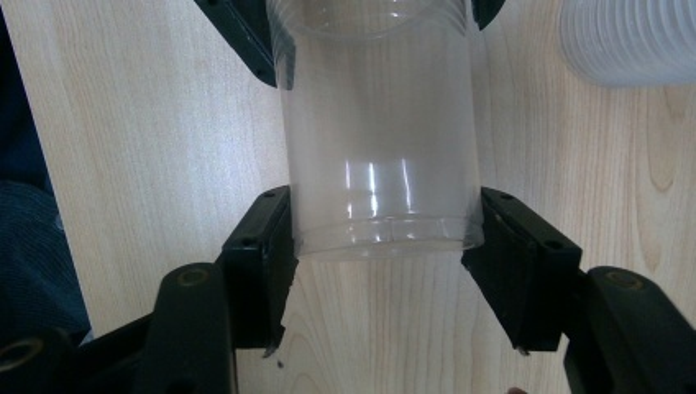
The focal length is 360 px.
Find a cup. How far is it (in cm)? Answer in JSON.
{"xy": [373, 74], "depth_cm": 7.9}
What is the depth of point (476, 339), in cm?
23.1
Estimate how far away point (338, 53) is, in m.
0.08
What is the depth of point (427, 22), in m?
0.08
